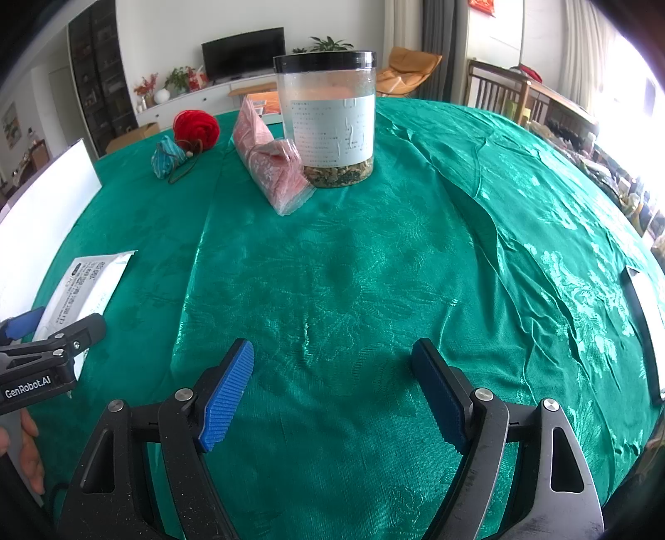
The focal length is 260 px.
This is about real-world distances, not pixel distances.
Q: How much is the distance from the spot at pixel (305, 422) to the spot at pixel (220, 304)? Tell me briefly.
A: Around 8.1 centimetres.
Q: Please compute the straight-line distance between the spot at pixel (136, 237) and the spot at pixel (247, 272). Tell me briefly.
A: About 13.3 centimetres apart.
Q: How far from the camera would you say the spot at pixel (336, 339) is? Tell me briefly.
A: Looks like 12.3 centimetres.
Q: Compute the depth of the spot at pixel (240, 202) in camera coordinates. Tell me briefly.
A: About 20.4 centimetres.
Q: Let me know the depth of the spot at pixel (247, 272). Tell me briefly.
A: 15.2 centimetres.
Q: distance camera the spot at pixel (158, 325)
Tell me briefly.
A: About 12.9 centimetres from the camera.
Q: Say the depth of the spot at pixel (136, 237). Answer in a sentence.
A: The spot at pixel (136, 237) sits about 18.4 centimetres away.
